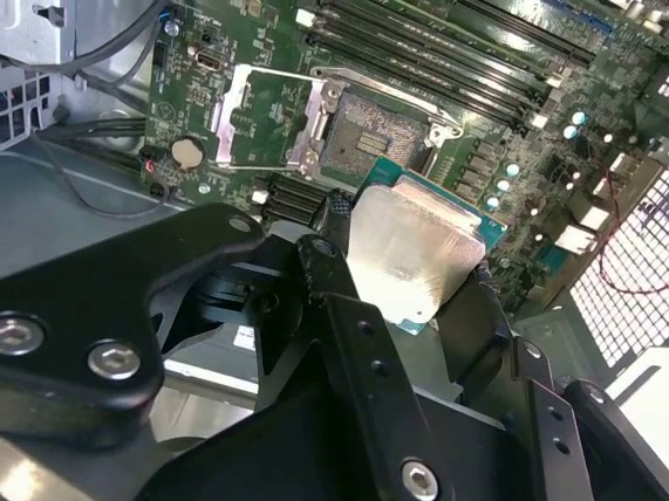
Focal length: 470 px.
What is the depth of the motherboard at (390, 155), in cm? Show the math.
True size ~ 32.1 cm
Endpoints: (142, 155), (641, 155)
Apparent size = 641 - 142 = 499 px
Depth = focal length * true size / apparent size = 470 * 32.1 / 499 = 30.2 cm
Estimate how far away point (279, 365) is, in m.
0.099
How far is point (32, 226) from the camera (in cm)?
26.3
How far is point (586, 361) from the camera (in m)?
0.284
